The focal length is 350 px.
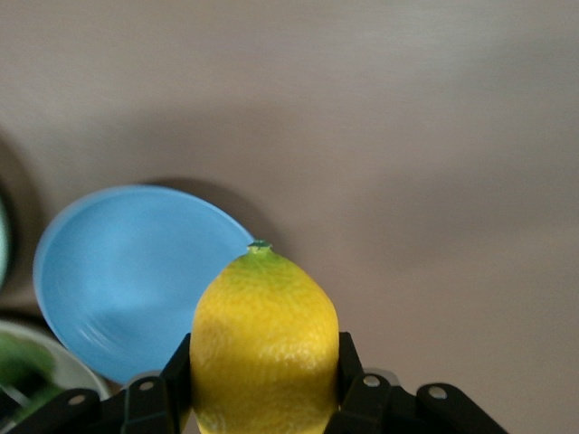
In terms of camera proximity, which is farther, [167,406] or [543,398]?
[543,398]

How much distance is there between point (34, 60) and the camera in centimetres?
25.6

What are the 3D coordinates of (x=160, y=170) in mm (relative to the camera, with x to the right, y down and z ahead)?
(-108, -39, 286)

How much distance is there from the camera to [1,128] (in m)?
0.274

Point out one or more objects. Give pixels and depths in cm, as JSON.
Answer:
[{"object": "lemon", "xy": [264, 348], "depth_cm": 11.6}, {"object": "bare blue plate", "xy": [127, 271], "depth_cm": 30.3}]

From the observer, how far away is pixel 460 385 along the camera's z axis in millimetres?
370

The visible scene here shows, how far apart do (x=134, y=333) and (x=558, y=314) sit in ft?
1.332

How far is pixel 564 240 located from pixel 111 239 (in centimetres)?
39.7

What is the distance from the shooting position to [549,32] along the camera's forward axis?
0.253 meters

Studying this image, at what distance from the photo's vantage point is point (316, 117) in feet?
0.896

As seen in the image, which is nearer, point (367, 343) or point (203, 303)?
point (203, 303)

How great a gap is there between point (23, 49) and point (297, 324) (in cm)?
28.7

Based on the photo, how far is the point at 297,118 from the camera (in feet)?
0.897

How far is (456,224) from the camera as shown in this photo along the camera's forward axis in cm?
30.6

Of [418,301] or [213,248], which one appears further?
[418,301]

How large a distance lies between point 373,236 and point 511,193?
0.122 metres

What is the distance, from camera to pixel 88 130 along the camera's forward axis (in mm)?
275

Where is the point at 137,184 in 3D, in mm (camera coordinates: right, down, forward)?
(-128, -28, 290)
